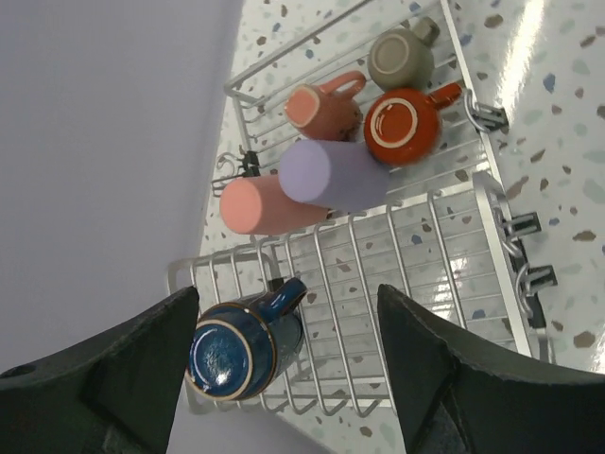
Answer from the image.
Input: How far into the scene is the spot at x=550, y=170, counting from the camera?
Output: 39.4 centimeters.
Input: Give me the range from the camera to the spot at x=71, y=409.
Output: 6.6 centimeters.
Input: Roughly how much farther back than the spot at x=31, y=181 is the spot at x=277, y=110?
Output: 12.7 centimeters.
